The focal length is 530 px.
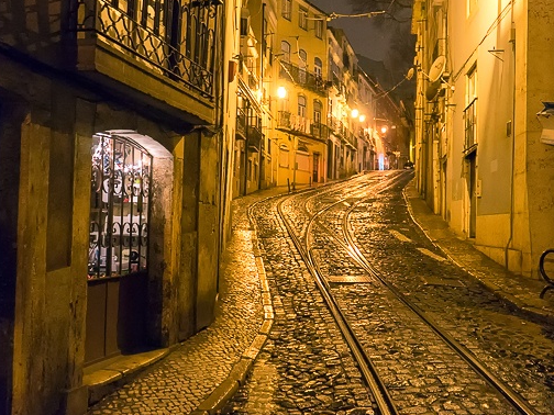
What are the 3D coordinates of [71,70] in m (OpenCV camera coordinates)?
(-1.96, -1.31, 5.21)

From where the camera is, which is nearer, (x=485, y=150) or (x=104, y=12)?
(x=104, y=12)

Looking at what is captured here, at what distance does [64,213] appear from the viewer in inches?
212

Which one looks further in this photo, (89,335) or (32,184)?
(89,335)

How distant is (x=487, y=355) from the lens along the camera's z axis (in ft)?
23.9

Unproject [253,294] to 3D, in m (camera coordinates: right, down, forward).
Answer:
(-0.49, 1.85, 11.28)

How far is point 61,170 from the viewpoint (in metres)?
5.31

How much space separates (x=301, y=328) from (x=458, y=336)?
255cm

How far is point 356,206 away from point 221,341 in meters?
18.9

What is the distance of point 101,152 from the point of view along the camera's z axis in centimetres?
655

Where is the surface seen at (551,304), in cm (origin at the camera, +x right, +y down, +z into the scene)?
(511, 181, 972)

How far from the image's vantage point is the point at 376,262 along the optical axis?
14.4 m

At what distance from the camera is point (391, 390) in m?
6.13

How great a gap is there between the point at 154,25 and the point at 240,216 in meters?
15.4

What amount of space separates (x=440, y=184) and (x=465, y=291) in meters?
14.0

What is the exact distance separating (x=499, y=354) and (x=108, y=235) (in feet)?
18.1

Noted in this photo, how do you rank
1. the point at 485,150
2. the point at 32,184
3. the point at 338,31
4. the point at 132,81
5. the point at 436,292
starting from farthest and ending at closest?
the point at 338,31, the point at 485,150, the point at 436,292, the point at 132,81, the point at 32,184

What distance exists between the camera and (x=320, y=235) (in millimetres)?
18371

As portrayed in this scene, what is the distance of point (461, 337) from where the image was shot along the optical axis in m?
8.13

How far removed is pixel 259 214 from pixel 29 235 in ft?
59.7

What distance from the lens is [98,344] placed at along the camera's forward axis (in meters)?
6.62

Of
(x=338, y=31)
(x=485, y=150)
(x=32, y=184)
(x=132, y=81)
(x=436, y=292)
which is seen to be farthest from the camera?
(x=338, y=31)

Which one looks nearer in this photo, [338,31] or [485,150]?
[485,150]
